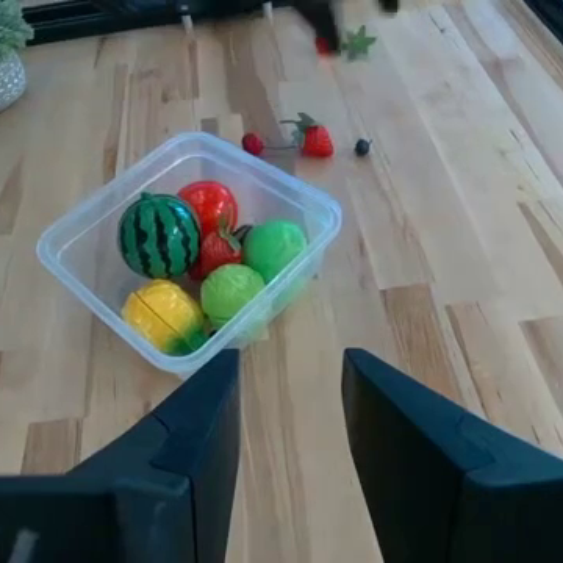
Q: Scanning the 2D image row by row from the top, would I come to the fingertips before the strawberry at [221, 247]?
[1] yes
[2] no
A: [2]
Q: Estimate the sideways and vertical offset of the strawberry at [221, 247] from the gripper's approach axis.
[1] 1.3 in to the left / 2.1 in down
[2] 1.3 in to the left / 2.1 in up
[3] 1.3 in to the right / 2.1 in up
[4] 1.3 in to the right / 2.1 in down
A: [1]
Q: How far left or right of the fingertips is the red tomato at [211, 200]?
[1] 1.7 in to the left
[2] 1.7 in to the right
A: [1]
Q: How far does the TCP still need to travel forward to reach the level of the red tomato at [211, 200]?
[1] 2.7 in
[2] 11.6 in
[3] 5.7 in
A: [2]
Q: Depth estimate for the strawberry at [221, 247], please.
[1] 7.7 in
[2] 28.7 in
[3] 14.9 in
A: [3]
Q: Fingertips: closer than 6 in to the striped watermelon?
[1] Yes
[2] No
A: [2]
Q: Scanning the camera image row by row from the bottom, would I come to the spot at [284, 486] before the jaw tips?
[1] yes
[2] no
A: [1]
